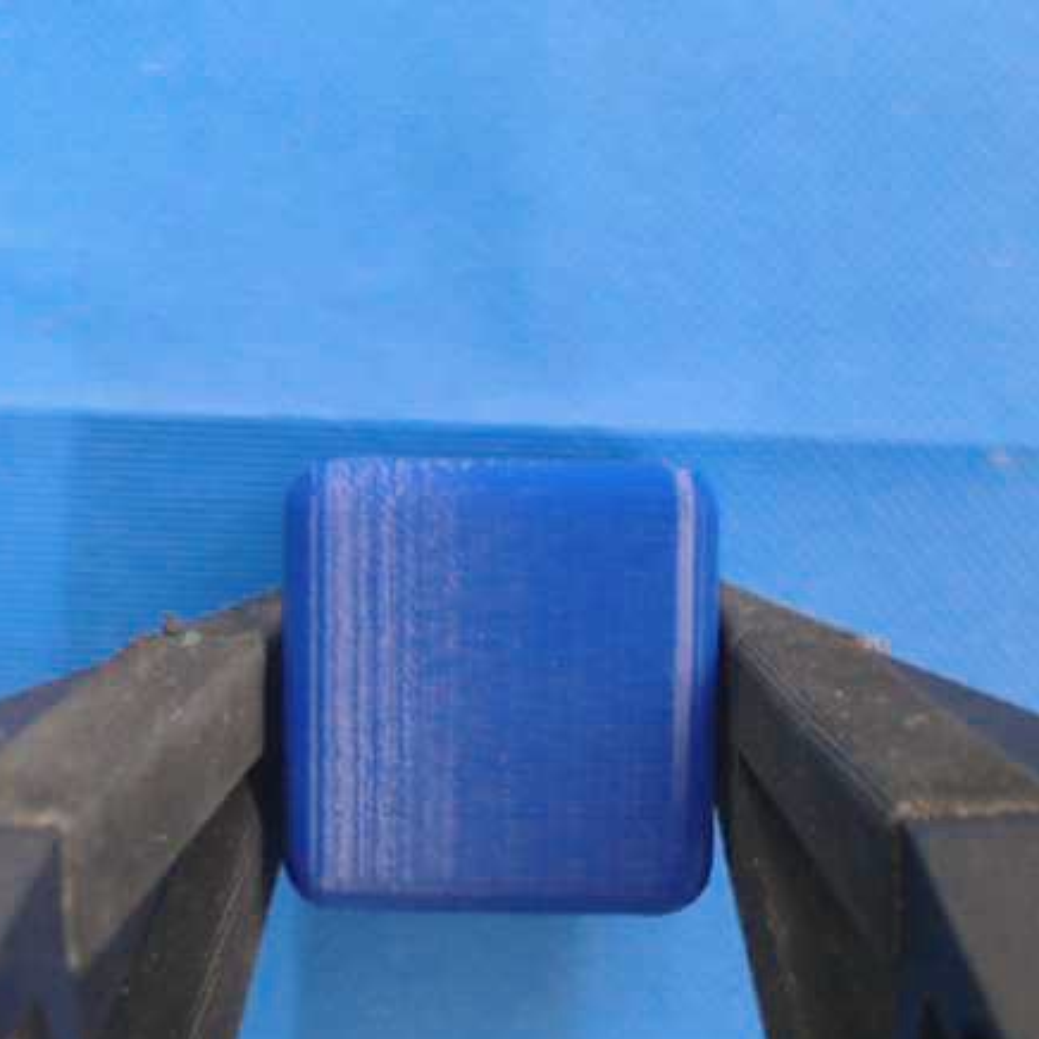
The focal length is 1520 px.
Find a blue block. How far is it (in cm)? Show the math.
Position in the image: (504, 682)
Opposite edges: (500, 458), (500, 911)
Size in the image = 911 - 458 = 453 px
Physical size ~ 3.9 cm
Depth = focal length * physical size / size in the image = 1520 * 3.9 / 453 = 13.1 cm
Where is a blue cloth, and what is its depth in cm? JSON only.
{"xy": [511, 215], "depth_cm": 16.7}
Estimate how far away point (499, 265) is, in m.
0.168
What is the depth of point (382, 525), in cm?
12.9
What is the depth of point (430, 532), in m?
0.129
